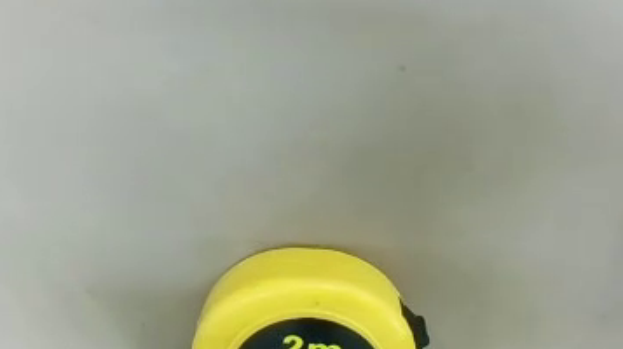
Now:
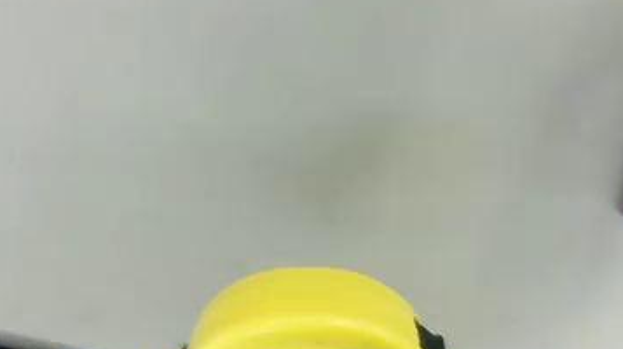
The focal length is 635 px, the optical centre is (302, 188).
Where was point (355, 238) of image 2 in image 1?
out of view
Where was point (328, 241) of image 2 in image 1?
out of view
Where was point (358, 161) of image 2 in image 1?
out of view
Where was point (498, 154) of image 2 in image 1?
out of view
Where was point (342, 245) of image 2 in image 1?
out of view
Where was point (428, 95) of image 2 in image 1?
[428, 312]
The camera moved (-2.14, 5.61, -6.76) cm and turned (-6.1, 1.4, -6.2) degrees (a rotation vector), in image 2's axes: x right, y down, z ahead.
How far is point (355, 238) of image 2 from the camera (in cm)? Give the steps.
In image 1: out of view, so can't triangulate
Depth ≈ 28.1 cm
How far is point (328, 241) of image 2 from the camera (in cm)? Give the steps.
In image 1: out of view, so can't triangulate
Depth ≈ 28.2 cm
